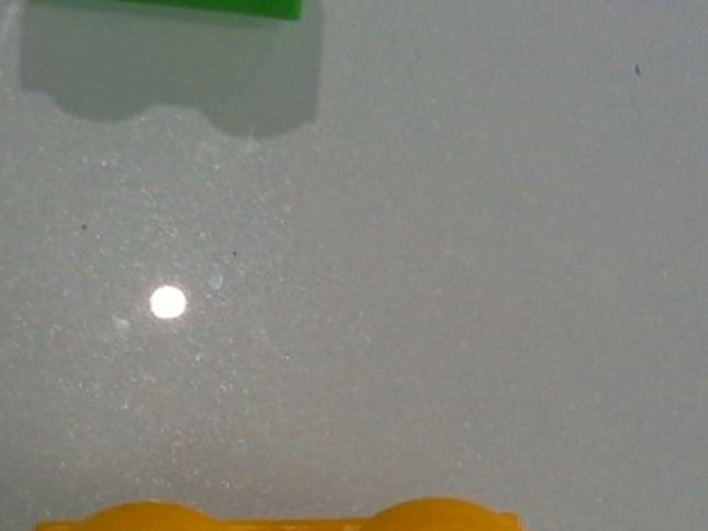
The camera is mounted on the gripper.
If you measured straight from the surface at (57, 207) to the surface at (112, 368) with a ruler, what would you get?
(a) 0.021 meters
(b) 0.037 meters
(b) 0.037 meters

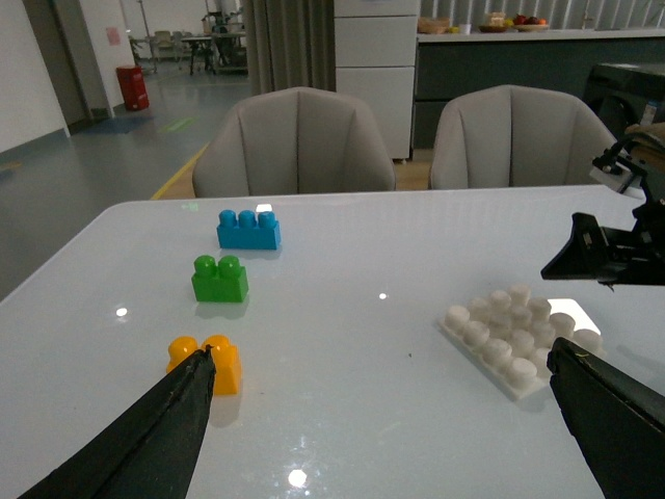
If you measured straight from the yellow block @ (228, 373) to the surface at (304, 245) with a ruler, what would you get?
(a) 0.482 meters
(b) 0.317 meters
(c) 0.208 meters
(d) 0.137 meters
(b) 0.317 meters

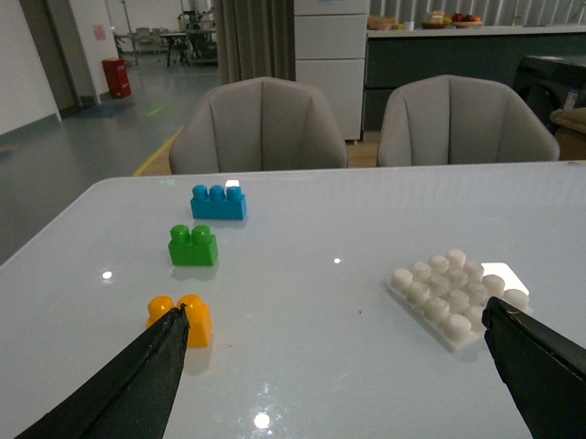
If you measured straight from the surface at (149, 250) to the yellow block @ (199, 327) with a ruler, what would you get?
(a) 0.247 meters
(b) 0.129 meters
(a) 0.247 meters

